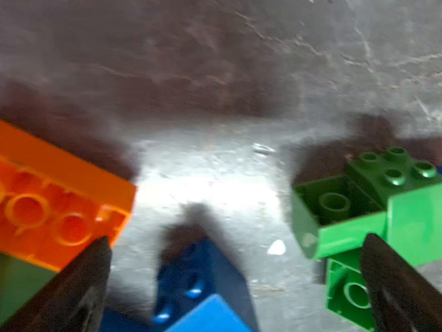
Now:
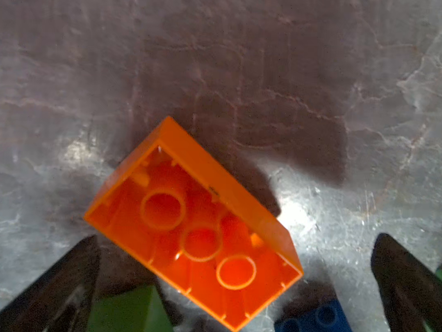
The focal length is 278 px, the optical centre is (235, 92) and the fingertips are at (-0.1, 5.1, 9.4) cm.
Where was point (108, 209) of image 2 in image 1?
out of view
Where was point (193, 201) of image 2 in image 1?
[8, 178]
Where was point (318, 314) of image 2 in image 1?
[185, 252]
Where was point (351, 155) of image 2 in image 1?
[167, 102]
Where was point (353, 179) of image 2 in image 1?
[178, 124]
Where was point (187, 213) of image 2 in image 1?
[5, 189]
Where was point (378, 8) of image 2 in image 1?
out of view
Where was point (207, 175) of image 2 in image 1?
[11, 152]
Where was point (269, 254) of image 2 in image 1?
[96, 207]
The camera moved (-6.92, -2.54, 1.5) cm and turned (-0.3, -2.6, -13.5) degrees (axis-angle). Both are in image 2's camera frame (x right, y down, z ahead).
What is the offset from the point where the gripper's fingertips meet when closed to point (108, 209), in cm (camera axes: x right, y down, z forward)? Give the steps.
Match in image 1: out of view, so can't triangulate
Depth ≈ 8.4 cm
Right of the camera ≈ -3.9 cm
Down from the camera ≈ 3.3 cm
From the fingertips = (right, down, depth) - fingertips = (-3.9, 3.3, 8.4) - (-0.1, 5.1, 9.4) = (-3.8, -1.8, -1.0) cm
Between the fingers? no
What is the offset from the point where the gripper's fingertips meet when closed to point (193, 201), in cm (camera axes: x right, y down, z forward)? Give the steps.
Match in image 1: (8, 178)
Lens distortion: small
Corrected for the turn = (8, 178) rotated by (0.3, 2.6, 13.5) degrees = (16, 122)
Disparity in x = 16 - 193 = -177 px
Pixels from centre = 16 - 235 = -219 px
Depth = (focal length * move right - pixels from centre * move ahead) / disparity = (278 * (-6.92) - (-219) * 1.5) / (-177) = (-1923.76 - (-328.5)) / (-177) = -1595.26 / (-177) = 9.0 cm
Right of the camera ≈ -1.4 cm
Down from the camera ≈ 3.3 cm
From the fingertips = (right, down, depth) - fingertips = (-1.4, 3.3, 9.0) - (-0.1, 5.1, 9.4) = (-1.3, -1.8, -0.4) cm
Between the fingers? maybe
